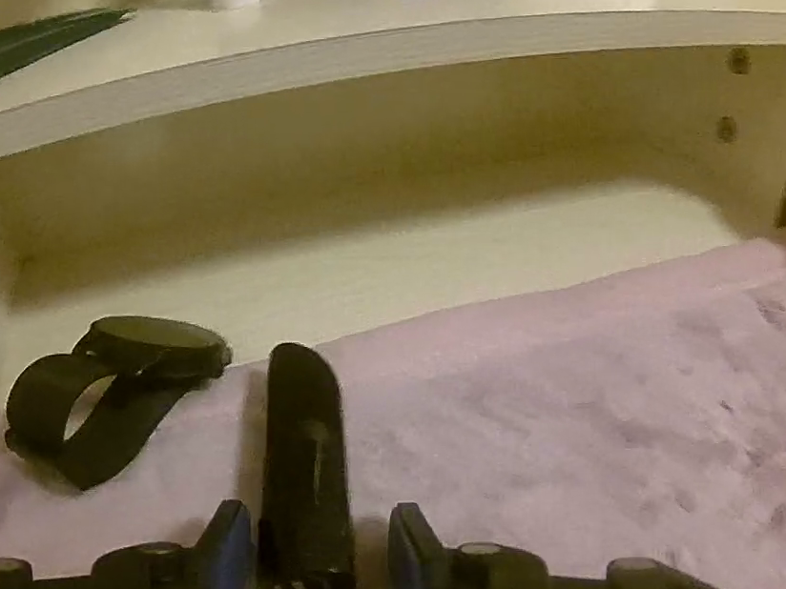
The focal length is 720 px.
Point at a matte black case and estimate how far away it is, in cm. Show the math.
Pixel: (305, 474)
Opposite edges: (262, 477), (347, 477)
Apparent size = 347 - 262 = 85 px
True size ≈ 2.0 cm
Depth = focal length · true size / apparent size = 720 · 2.0 / 85 = 16.9 cm
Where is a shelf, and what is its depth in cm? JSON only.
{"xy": [341, 56], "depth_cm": 17.6}
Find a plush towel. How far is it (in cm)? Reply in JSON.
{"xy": [676, 464], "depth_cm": 17.3}
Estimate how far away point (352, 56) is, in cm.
17.6
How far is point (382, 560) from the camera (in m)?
0.162
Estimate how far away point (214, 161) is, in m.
0.282
